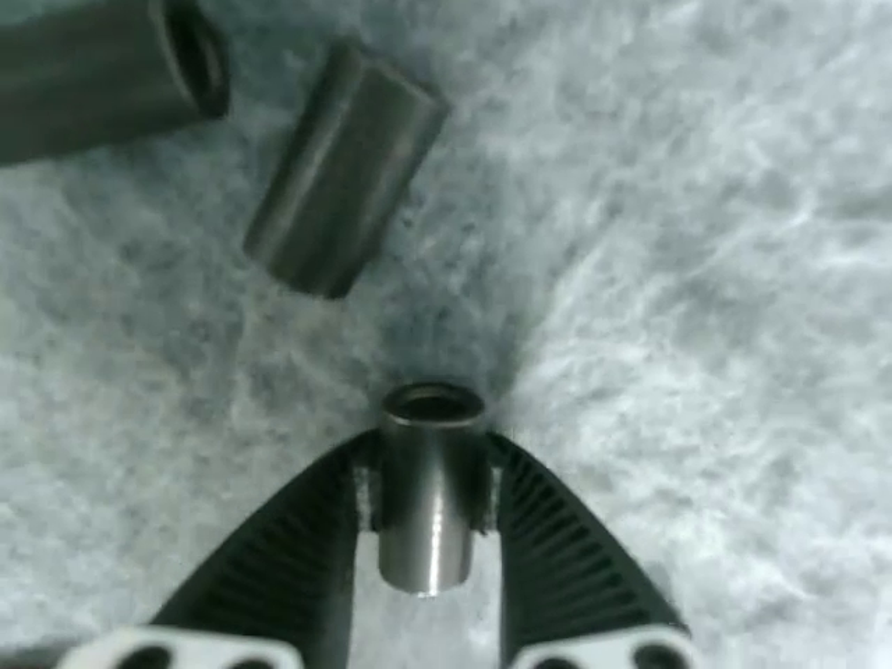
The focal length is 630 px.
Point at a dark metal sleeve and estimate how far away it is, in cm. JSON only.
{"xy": [434, 524], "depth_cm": 10.9}
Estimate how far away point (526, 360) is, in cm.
11.5
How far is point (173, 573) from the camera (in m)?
0.133
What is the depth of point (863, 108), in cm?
9.7
